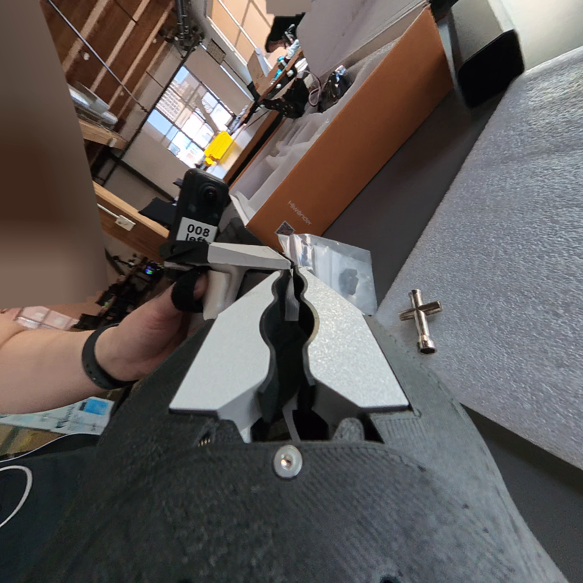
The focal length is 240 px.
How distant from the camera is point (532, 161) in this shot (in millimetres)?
168

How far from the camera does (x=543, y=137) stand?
17.1 centimetres

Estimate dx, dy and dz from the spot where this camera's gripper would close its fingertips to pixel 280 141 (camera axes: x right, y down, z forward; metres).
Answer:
(-0.023, -0.313, 0.379)

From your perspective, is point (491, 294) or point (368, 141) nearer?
point (491, 294)

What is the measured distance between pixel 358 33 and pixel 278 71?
125.40 inches

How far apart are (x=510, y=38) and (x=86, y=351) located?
0.473 metres

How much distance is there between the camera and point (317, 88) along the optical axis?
49.8 centimetres

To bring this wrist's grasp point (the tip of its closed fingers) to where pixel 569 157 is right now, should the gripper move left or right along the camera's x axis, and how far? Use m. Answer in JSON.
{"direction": "right", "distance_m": 0.174}

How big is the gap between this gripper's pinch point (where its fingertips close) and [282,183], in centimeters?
16.5

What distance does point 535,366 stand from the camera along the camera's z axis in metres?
0.114

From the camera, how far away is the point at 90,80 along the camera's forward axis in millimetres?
4742

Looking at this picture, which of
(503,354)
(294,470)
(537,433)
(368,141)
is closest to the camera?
(294,470)

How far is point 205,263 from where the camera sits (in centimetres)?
17.8

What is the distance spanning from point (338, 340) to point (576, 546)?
110 mm

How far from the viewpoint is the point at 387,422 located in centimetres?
6.1

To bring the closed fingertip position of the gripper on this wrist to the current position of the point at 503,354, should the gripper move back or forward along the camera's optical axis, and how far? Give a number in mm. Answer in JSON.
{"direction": "back", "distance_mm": 29}

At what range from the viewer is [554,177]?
0.152m

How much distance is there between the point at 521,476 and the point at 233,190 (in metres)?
0.597

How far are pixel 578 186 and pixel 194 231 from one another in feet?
0.954

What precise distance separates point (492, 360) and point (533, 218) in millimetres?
93

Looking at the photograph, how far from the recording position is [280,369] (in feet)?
0.721

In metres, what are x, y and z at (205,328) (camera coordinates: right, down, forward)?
(-0.032, 0.014, 0.090)

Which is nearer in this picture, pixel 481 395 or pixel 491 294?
pixel 481 395

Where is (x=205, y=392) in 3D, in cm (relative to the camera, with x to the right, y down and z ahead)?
(-2.4, 2.8, 6.8)

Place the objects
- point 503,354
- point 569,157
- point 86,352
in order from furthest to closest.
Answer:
point 86,352
point 569,157
point 503,354

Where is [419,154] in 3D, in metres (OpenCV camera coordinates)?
(0.141, -0.151, 0.269)

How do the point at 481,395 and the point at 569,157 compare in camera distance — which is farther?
the point at 569,157
